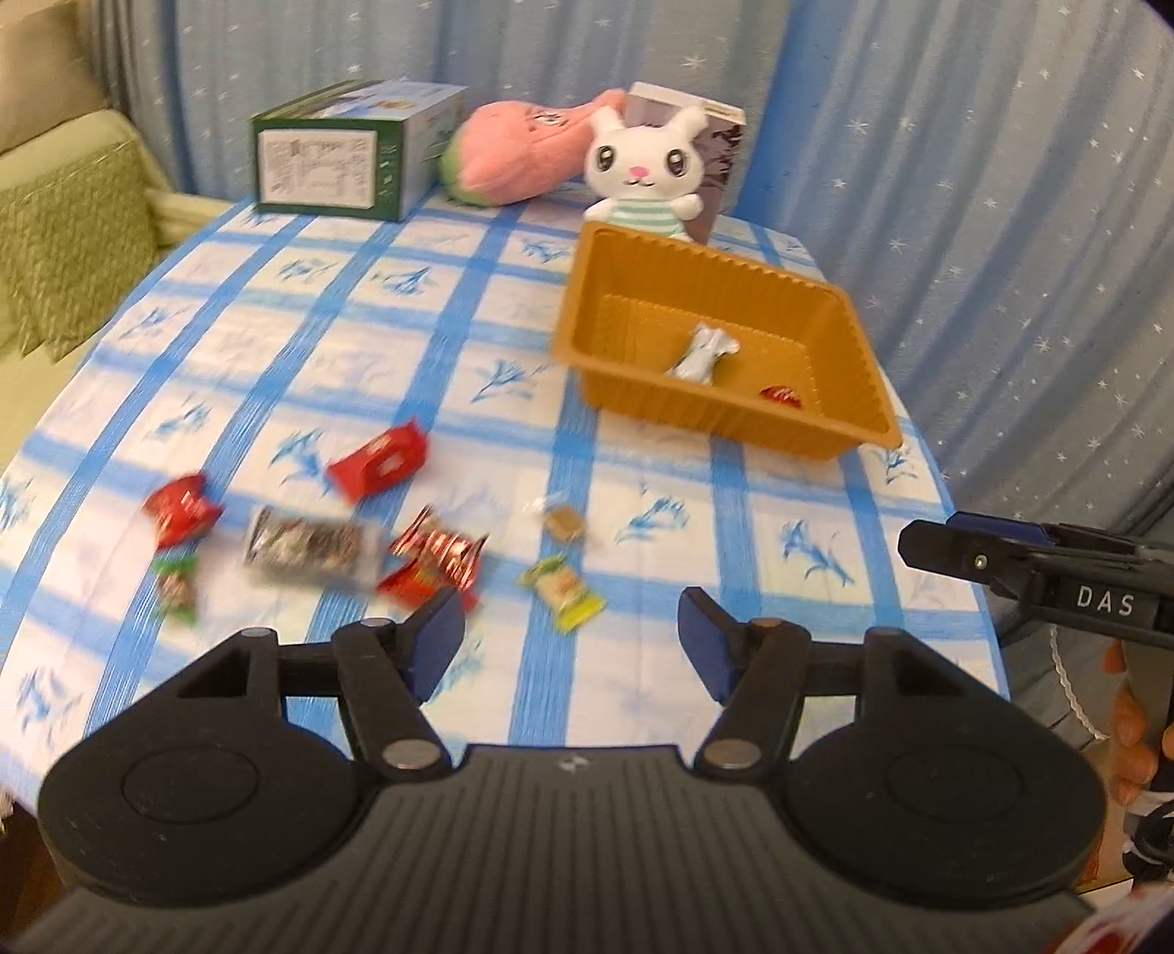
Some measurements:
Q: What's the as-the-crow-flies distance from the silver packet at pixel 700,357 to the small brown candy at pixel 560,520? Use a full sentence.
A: A string stretched from the silver packet at pixel 700,357 to the small brown candy at pixel 560,520 would measure 0.20 meters.
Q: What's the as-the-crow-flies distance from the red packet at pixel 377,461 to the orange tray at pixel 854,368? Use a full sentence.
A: A string stretched from the red packet at pixel 377,461 to the orange tray at pixel 854,368 would measure 0.40 meters.
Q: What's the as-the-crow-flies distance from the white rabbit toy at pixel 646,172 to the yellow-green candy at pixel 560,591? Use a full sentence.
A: A string stretched from the white rabbit toy at pixel 646,172 to the yellow-green candy at pixel 560,591 would measure 0.42 meters.
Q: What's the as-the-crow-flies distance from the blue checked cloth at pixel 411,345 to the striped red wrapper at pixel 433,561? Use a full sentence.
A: A string stretched from the blue checked cloth at pixel 411,345 to the striped red wrapper at pixel 433,561 would measure 0.21 meters.
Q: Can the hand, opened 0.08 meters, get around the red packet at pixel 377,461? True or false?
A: true
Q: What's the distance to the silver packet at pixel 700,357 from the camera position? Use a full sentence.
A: The distance between the lens and the silver packet at pixel 700,357 is 0.44 meters.
